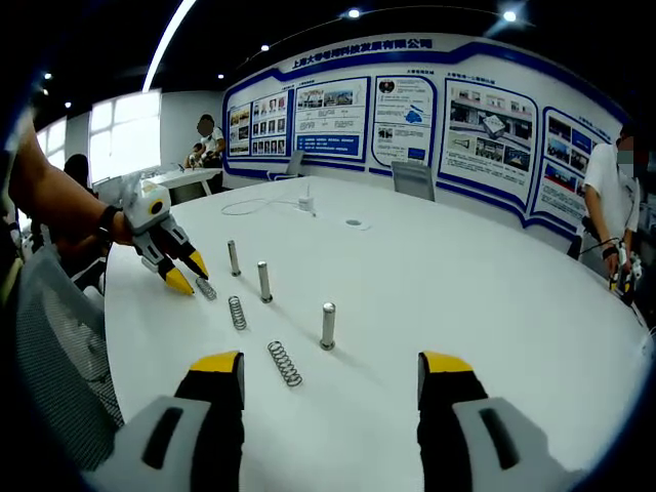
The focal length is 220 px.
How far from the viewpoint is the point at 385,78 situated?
1644 millimetres

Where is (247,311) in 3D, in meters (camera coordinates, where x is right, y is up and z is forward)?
(-0.109, -0.074, 0.258)

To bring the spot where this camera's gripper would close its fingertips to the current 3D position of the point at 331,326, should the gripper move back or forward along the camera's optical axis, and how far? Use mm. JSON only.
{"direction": "forward", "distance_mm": 77}

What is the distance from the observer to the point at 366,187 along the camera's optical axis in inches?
42.74

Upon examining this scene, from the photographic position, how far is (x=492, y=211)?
156.0 cm

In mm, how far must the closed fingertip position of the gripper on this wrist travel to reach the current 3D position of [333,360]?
93

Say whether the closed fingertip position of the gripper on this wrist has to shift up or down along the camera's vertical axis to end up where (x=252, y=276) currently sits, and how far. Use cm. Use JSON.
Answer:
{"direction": "up", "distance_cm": 2.6}

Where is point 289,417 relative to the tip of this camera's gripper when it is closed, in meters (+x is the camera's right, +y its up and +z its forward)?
(-0.040, -0.078, 0.018)

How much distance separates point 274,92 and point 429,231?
11.051ft

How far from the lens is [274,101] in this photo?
2646mm

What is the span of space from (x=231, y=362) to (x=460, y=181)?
2136 millimetres

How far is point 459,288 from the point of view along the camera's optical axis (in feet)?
1.064

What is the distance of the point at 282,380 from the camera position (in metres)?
0.177

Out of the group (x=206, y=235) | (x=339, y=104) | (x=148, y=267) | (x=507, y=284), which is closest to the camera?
(x=148, y=267)

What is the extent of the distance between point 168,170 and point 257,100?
2.025m

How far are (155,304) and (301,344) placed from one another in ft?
0.762

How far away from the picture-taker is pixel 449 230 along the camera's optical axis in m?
0.595

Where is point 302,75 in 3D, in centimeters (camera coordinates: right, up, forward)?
(-39.6, 242.9, 217.8)

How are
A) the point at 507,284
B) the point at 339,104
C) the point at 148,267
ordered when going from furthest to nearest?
1. the point at 339,104
2. the point at 507,284
3. the point at 148,267

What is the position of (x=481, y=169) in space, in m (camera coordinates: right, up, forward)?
(1.334, 0.756, 1.492)

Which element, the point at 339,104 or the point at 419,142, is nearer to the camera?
the point at 419,142

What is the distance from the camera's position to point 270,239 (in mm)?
455

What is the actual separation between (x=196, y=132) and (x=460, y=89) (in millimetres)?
4628

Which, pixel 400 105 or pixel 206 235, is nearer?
pixel 206 235

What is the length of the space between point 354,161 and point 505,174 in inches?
64.27

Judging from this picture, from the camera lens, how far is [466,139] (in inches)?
57.82

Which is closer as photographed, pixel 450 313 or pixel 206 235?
pixel 450 313
